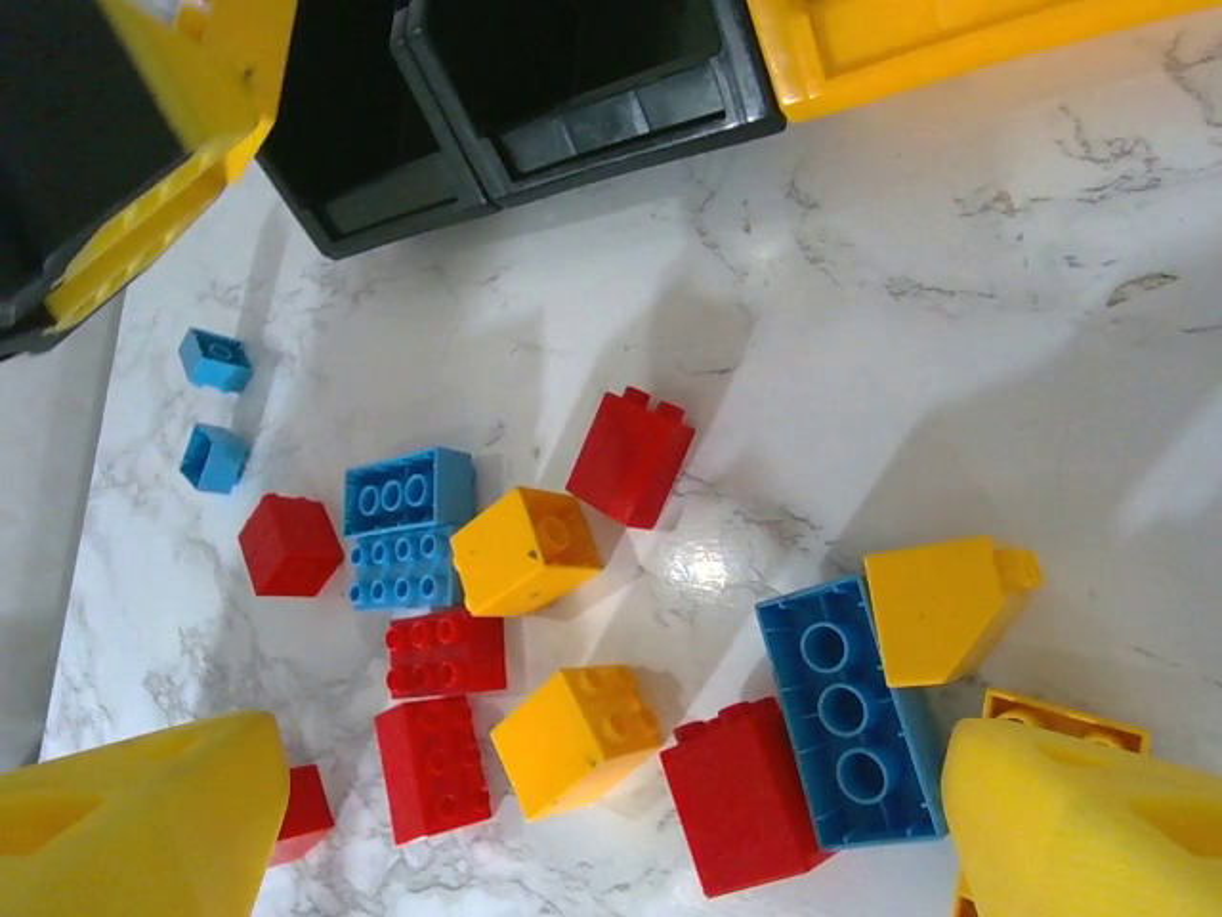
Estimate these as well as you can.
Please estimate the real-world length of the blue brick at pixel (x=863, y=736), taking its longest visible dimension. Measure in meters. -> Roughly 0.063 meters
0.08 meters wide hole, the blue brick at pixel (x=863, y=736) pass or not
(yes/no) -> Yes
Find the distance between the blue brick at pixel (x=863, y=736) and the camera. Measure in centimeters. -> Roughly 19.0 centimeters
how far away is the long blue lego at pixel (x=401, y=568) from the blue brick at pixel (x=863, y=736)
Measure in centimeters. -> Roughly 19.5 centimeters
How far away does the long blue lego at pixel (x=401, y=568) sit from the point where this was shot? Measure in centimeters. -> Roughly 31.0 centimeters
